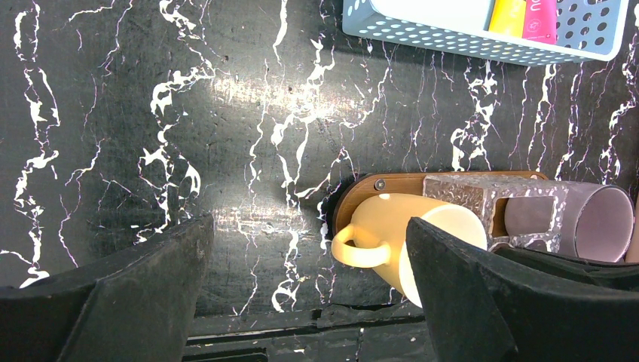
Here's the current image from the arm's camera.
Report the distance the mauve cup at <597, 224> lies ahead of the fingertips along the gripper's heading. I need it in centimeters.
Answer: 11.3 cm
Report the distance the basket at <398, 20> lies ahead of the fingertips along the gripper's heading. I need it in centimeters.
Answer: 19.0 cm
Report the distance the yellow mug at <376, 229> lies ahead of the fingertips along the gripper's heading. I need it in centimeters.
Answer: 5.5 cm
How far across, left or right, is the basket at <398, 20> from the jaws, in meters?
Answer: Right by 0.072 m
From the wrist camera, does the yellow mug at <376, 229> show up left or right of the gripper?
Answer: Right
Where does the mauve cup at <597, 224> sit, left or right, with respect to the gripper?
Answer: Right
